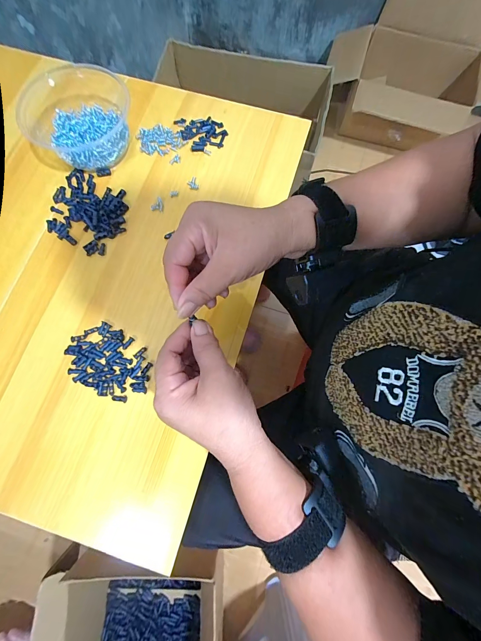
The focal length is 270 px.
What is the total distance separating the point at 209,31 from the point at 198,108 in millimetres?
1067

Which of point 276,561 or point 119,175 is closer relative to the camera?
point 276,561

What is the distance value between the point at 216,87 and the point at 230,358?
3.099ft

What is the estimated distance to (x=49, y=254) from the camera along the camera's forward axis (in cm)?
35.3

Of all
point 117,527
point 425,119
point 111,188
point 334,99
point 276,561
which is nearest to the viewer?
point 276,561

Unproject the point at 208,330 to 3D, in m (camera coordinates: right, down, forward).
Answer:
(-0.027, 0.009, 0.233)

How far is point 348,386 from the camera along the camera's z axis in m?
0.24

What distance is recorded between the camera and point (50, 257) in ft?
1.16

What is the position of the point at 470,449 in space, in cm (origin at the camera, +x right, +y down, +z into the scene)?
(12.5, 7.0, 14.7)

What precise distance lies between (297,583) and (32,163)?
0.58 m

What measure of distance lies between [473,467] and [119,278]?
1.198ft

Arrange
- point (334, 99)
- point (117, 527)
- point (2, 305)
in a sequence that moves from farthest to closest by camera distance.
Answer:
point (334, 99) > point (2, 305) > point (117, 527)

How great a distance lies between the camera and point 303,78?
0.78 meters

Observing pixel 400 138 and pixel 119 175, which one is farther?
pixel 400 138

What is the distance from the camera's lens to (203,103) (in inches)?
16.28

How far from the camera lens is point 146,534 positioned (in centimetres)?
28.3

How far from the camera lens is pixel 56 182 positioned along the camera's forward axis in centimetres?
38.0

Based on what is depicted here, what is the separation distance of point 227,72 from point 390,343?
965mm

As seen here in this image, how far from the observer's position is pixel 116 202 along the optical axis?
14.18 inches

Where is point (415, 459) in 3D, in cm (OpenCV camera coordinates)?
(11.8, 9.4, 18.2)

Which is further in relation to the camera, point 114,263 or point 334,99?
point 334,99

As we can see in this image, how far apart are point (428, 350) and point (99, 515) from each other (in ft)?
1.15

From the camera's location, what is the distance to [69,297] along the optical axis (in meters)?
0.34
